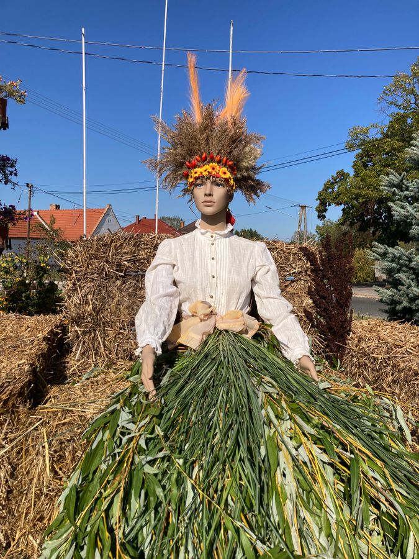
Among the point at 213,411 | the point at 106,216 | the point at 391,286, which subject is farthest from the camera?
the point at 106,216

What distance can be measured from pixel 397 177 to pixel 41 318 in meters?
3.69

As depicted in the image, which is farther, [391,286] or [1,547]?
[391,286]

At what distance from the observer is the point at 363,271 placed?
21516 millimetres

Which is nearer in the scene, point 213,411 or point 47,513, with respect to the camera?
point 213,411

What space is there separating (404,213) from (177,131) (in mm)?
2490

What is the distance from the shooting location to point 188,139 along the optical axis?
2.31 m

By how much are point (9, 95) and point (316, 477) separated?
498cm

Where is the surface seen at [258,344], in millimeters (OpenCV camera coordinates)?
(252, 333, 1910)

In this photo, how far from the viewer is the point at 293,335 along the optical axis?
1935mm

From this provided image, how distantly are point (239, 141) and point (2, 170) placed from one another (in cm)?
369

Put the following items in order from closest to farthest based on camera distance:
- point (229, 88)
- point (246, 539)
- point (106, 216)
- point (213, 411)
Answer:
1. point (246, 539)
2. point (213, 411)
3. point (229, 88)
4. point (106, 216)

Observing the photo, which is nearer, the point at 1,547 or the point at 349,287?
the point at 1,547

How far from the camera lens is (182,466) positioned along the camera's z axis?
130cm

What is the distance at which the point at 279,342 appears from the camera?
79.1 inches

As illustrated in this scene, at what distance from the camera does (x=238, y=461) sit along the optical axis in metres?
1.28

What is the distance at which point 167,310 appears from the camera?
1.91m

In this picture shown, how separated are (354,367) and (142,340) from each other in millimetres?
2002

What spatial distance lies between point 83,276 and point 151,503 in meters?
2.04

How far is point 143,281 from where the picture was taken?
10.1ft

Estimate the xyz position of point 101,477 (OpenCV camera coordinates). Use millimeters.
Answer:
(-380, 698, 1311)

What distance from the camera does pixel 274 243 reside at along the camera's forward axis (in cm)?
332

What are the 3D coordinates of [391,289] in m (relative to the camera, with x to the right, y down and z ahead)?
(1.89, 0.10, 3.86)
